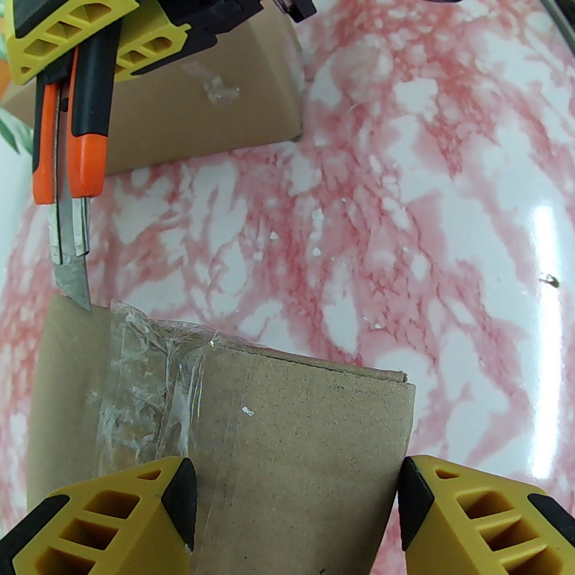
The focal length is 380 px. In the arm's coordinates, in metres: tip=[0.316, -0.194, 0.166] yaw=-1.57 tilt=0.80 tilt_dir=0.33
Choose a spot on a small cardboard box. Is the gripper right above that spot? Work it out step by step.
Small cardboard box: pixel (233, 94)
Going straight down, the gripper lands at: (276, 464)
Offset right in the image ≈ -0.063 m
Offset up in the image ≈ 0.221 m
Image right, in the arm's axes = (cos(yaw), sin(yaw)) = (cos(-1.57), sin(-1.57)) = (0.001, -1.000)
Image up, in the arm's axes = (-sin(yaw), cos(yaw)) = (1.000, 0.001)
Move = offset right × image right + offset up × image up = -0.063 × (0.001, -1.000) + 0.221 × (1.000, 0.001) = (0.221, 0.063) m
Goal = tip + move = (0.316, -0.194) + (0.221, 0.063) = (0.537, -0.131) m
Length of the move = √(0.221² + 0.063²) = 0.230 m
Lined up (within 0.02 m)? 0.230 ≥ 0.02, so no
